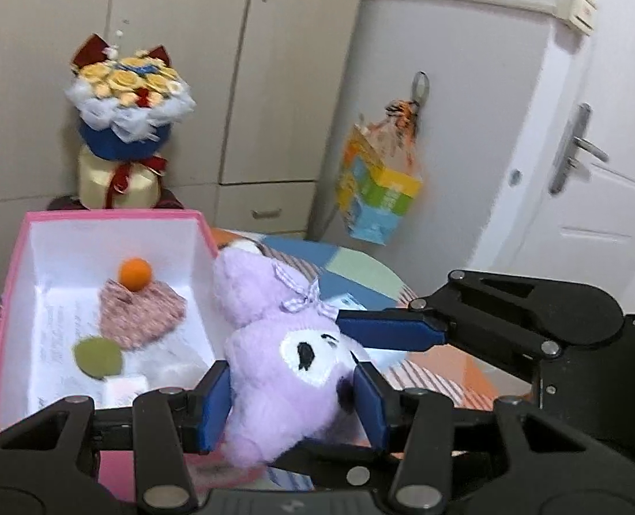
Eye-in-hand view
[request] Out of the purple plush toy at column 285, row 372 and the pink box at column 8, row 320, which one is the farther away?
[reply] The pink box lies farther out.
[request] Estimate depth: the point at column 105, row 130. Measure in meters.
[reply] Looks like 0.720 m.
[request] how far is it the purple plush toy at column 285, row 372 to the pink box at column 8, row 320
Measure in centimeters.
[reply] I'd say 27.6 cm.
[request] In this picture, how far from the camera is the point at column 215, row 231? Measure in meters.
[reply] 0.696 m.
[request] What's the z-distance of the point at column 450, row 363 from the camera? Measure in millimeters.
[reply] Somewhere near 539 mm.
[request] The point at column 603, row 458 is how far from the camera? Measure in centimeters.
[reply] Roughly 6.0 cm.
